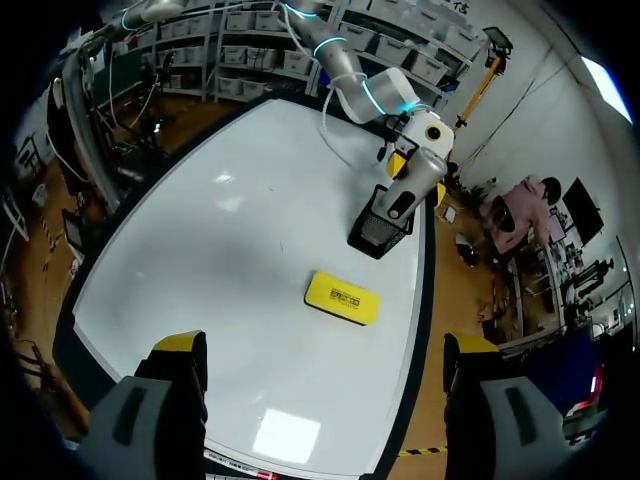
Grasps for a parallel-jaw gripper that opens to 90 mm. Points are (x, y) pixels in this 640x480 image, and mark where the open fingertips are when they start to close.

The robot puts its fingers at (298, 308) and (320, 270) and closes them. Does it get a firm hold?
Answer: No

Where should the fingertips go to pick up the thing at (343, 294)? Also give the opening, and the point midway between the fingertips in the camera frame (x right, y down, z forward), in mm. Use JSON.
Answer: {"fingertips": [[331, 325], [350, 280]], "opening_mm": 82, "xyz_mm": [25, 88, 315]}

